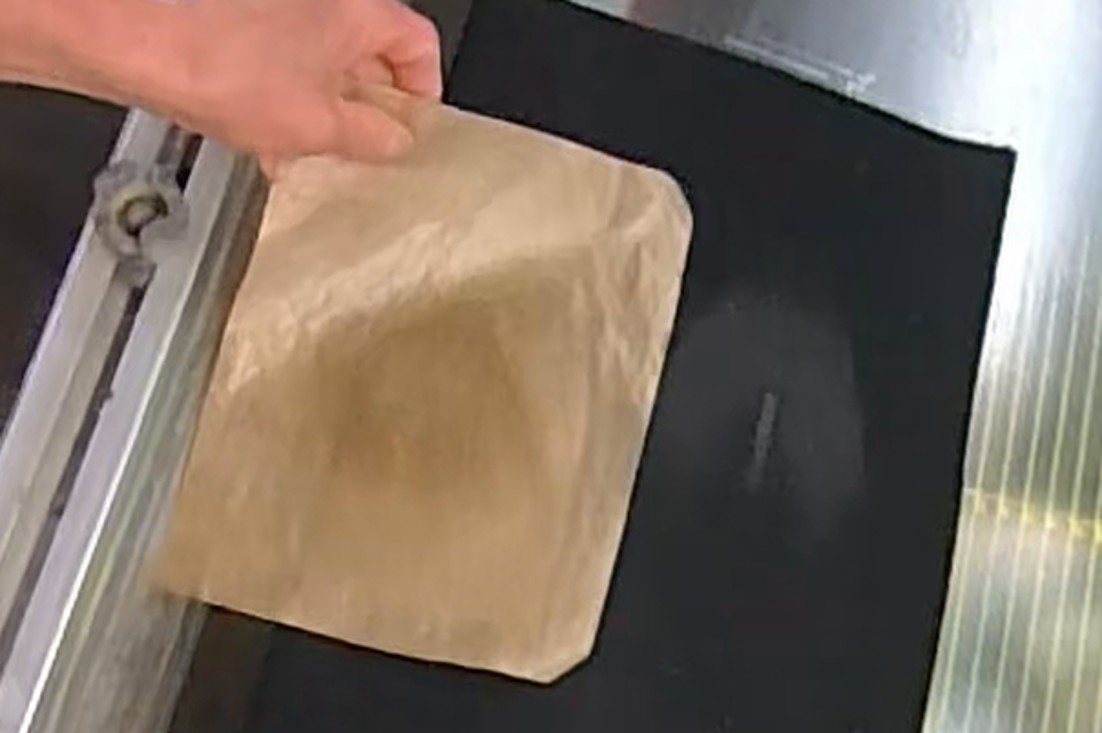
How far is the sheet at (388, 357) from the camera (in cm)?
56.0
